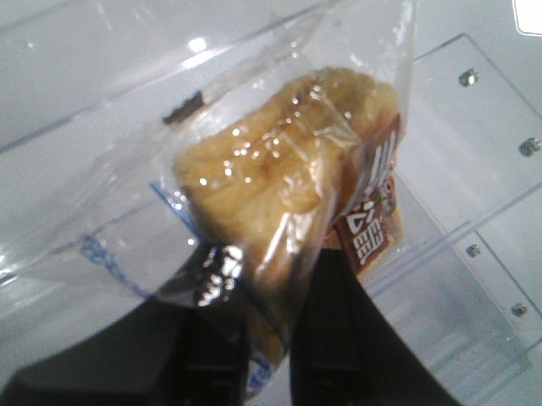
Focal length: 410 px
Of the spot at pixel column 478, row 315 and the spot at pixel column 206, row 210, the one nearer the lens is the spot at pixel column 206, row 210.
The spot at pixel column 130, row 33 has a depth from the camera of 342mm.
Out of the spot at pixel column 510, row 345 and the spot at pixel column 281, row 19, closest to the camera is the spot at pixel column 510, row 345.
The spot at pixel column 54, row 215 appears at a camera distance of 283mm.
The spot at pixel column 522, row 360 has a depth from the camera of 276mm.
